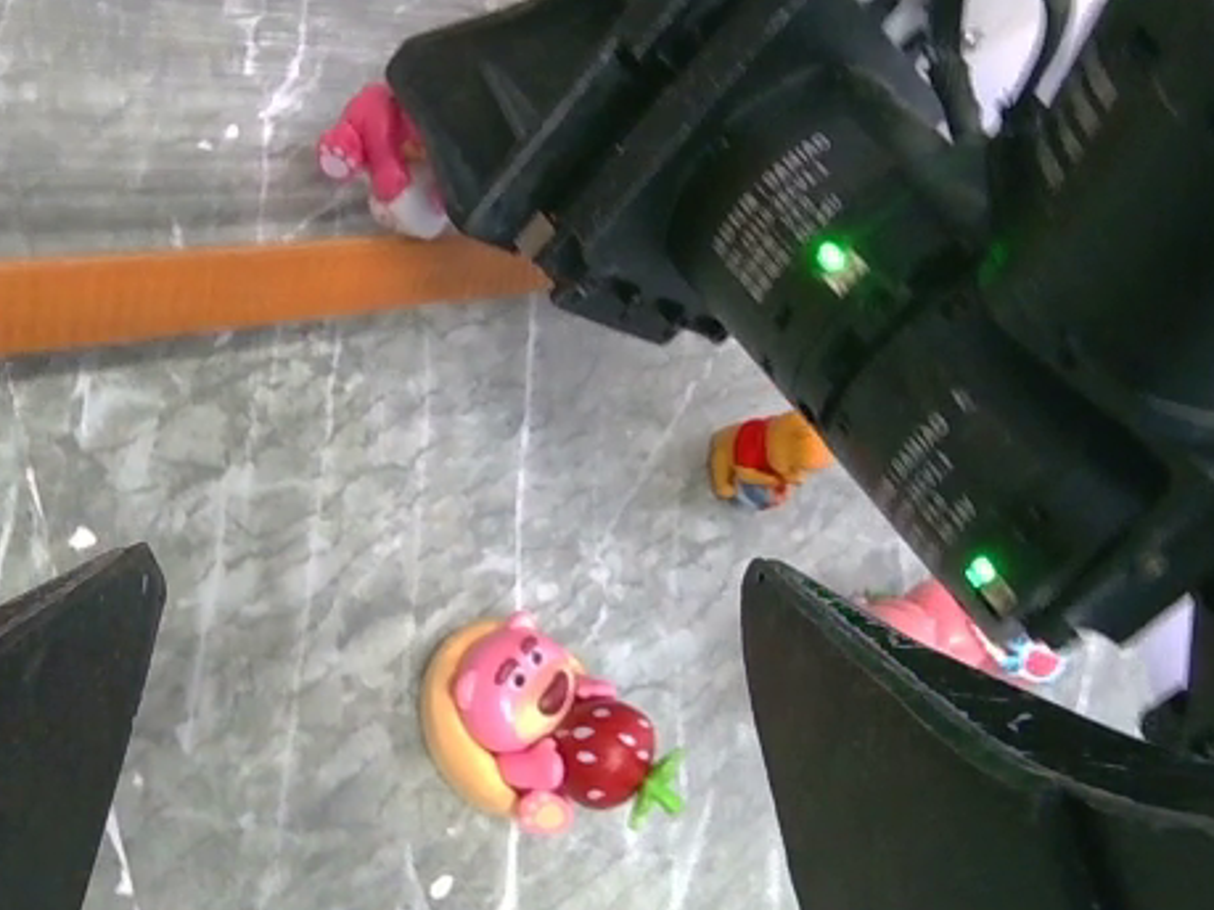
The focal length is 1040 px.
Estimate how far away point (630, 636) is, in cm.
36.6
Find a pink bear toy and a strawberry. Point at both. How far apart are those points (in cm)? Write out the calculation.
Pink bear toy: pixel (522, 678), depth ≈ 29.0 cm
Strawberry: pixel (604, 739), depth ≈ 28.4 cm
Gap across the image ≈ 2.7 cm
Depth gap = 29.0 - 28.4 = 0.6 cm
Total distance = √(gap across the image² + depth gap²) = √(2.7² + 0.6²) = 2.8 cm
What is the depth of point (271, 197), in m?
0.31
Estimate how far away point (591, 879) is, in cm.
33.3
